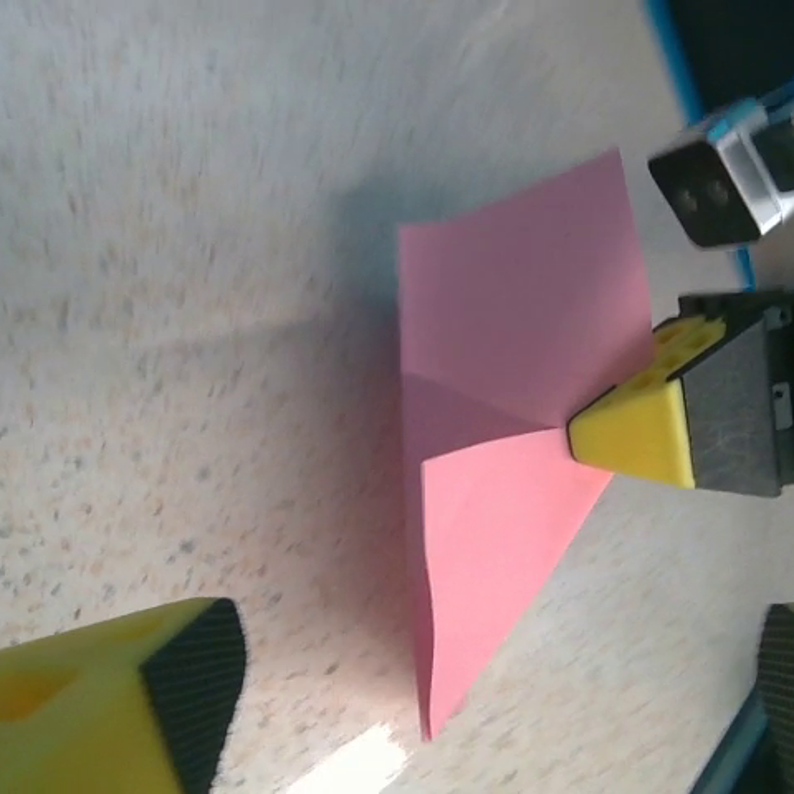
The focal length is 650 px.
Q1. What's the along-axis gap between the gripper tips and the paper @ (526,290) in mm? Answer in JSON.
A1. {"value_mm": 150}

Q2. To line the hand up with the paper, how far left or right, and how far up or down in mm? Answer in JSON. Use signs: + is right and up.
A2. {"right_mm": 8, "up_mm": 3}

